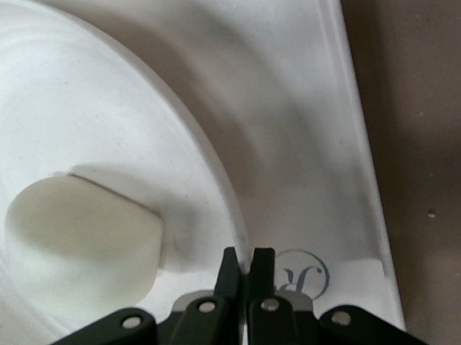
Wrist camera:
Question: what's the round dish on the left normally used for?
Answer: It's normally used for holding or serving food.

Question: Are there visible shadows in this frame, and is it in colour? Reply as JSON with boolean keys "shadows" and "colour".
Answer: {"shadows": true, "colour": true}

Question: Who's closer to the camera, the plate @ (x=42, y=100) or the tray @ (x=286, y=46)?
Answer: The tray.

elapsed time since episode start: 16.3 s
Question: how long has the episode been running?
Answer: The episode has been running for 16.3 s.

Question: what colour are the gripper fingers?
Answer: Black

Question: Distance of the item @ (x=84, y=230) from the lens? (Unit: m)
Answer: 0.174 metres.

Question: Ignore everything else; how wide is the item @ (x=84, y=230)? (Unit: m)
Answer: 0.065 metres.

